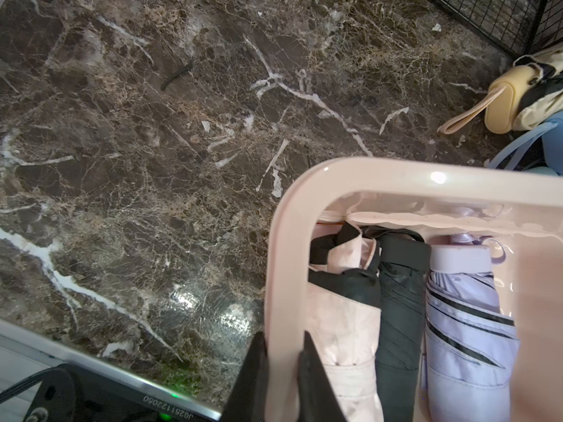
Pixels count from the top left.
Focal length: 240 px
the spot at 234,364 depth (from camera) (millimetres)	216
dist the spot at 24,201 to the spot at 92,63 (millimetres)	127
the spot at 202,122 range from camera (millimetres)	220
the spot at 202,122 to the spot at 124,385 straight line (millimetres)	227
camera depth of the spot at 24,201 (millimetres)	202
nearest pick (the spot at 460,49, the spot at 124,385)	spot at 124,385
